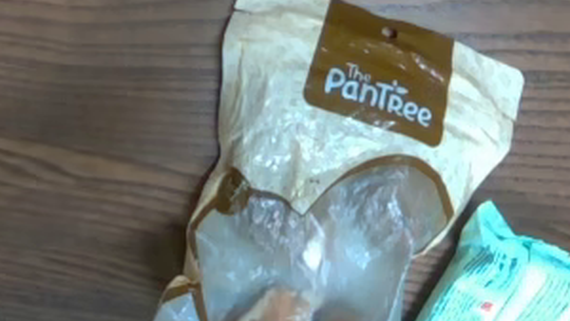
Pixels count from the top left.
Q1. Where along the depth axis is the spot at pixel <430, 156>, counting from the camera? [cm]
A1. 29.1 cm

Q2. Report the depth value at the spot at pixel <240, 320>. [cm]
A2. 29.8 cm

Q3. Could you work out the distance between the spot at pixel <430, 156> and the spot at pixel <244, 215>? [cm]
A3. 9.1 cm

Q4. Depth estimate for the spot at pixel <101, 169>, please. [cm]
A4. 31.0 cm

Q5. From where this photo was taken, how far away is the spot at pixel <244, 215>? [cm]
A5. 29.1 cm

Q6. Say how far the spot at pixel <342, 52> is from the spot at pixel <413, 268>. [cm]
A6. 12.1 cm

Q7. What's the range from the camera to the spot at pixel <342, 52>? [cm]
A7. 29.1 cm

